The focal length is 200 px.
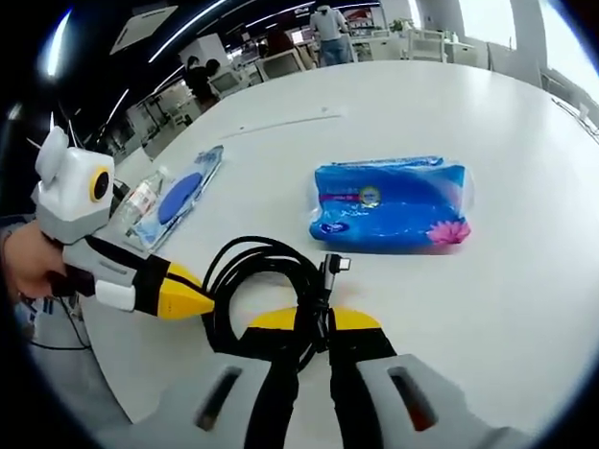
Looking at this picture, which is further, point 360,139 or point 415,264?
point 360,139

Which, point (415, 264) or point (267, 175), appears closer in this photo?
point (415, 264)

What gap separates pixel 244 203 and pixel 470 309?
250mm

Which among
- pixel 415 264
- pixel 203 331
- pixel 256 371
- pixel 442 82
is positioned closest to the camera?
pixel 256 371

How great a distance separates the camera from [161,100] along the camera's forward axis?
3446 millimetres

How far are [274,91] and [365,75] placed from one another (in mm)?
313

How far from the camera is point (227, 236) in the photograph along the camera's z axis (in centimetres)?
21.5

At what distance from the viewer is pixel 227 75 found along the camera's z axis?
6.720 ft

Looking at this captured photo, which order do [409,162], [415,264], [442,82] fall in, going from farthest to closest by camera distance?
[442,82]
[409,162]
[415,264]

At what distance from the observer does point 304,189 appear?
220 millimetres

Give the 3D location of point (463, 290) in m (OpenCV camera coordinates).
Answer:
(0.116, 0.049, 0.105)

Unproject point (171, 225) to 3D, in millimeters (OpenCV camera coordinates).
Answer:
(-192, 4, 261)

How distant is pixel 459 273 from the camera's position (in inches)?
4.43

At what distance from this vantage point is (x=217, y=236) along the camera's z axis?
220 millimetres

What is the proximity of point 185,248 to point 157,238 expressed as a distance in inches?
2.82

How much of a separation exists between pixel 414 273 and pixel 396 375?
9.6 centimetres

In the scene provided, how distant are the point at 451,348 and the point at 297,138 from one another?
0.323 metres

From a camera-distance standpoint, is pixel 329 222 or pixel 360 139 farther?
pixel 360 139

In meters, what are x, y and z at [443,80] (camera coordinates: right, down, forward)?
(0.383, -0.388, 0.336)

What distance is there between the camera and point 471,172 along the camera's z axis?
15.7 cm

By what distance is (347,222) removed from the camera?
16.0 cm

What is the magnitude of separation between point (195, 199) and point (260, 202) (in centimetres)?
12.7

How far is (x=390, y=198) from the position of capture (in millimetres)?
159
